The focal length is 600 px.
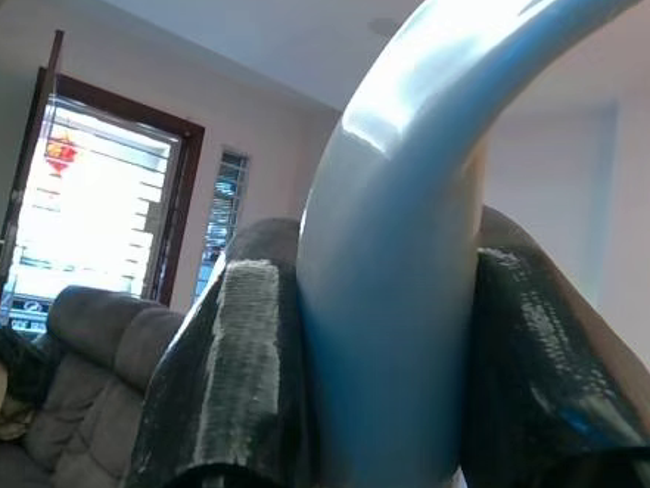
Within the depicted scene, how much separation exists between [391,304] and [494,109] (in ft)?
0.077

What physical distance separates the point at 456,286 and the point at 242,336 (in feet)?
0.079

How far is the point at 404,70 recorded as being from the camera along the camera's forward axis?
0.071 meters

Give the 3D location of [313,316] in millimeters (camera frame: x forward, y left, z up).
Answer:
(70, 1, -8)

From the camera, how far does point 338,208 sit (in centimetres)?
6.8

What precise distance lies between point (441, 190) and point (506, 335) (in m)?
0.017

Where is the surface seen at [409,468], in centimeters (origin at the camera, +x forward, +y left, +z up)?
(7.5, -1.0, -2.7)

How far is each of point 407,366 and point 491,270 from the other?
1.5 centimetres

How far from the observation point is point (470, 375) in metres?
0.070

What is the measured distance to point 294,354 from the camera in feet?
0.202

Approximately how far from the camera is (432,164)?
6.3 centimetres

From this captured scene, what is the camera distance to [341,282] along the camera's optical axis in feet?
0.219

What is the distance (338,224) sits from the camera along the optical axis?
0.067m

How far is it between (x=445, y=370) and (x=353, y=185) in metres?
0.024

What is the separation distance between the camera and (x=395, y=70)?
0.073 m

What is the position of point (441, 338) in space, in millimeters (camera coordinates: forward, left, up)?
(68, -13, -10)

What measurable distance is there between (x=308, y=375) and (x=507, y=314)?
0.024m

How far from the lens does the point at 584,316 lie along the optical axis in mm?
66
